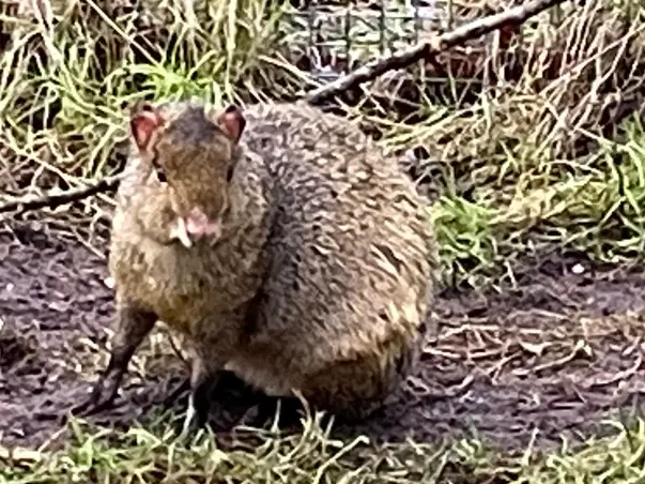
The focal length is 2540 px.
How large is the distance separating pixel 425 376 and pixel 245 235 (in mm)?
721

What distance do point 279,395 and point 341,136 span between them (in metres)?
0.59

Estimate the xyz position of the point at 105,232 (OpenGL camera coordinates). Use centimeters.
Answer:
(-54, 2, -632)

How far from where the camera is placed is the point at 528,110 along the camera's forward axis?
269 inches

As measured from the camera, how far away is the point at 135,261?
5055 mm

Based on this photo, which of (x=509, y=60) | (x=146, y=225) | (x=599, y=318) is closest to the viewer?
(x=146, y=225)

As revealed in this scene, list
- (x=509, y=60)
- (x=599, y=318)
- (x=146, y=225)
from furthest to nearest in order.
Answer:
(x=509, y=60) > (x=599, y=318) > (x=146, y=225)

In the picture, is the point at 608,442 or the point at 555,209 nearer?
the point at 608,442

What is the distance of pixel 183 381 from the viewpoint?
5401 millimetres

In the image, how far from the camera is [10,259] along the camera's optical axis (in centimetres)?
614

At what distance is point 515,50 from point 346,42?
0.48 meters

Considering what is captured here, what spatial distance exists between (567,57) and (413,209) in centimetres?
161

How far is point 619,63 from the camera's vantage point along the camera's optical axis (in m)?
6.95

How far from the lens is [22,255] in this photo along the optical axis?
20.3ft

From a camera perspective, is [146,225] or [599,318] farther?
[599,318]

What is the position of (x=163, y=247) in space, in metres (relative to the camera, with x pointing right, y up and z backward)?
(-0.31, -0.01, -4.99)

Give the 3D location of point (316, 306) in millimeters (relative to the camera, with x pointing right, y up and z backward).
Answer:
(-13, -132, -5190)

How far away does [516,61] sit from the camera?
277 inches

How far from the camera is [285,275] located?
5.17 metres

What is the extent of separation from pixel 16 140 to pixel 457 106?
121 centimetres

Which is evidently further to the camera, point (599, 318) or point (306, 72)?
point (306, 72)

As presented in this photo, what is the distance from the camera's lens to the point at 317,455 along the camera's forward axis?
502 cm

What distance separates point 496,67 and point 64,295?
162 centimetres
